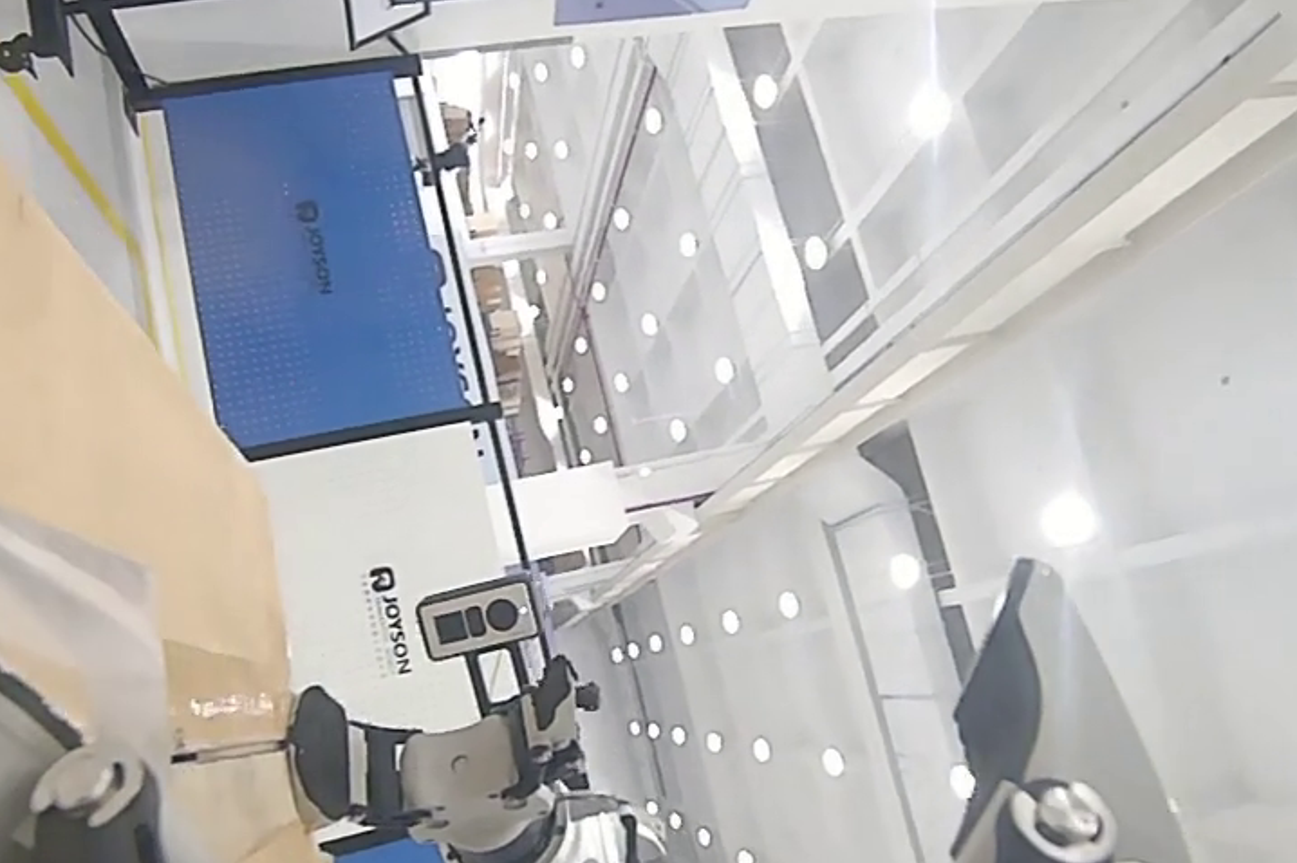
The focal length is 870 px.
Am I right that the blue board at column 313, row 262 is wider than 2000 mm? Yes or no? no
